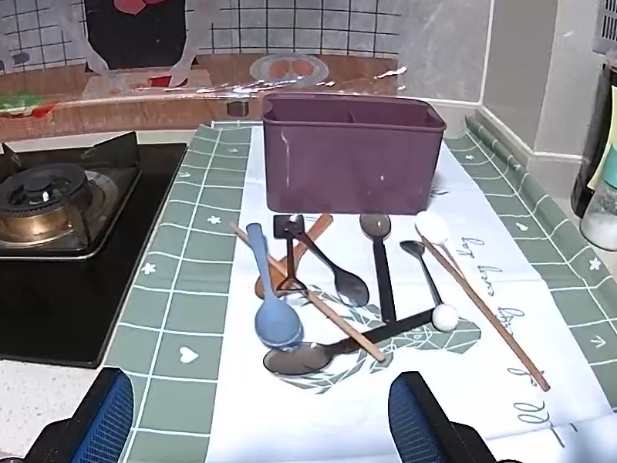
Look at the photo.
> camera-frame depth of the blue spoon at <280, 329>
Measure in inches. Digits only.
14.2
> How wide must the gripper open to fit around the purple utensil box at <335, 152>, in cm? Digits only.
18.2
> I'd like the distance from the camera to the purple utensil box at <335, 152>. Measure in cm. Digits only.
47.0
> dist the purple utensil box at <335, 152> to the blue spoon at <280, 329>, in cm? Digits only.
20.3
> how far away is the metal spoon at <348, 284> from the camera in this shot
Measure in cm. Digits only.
40.8
